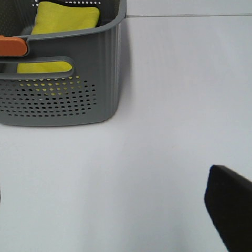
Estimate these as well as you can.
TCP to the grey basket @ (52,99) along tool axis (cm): 24.8
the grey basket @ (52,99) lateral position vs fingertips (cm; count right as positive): -6.9
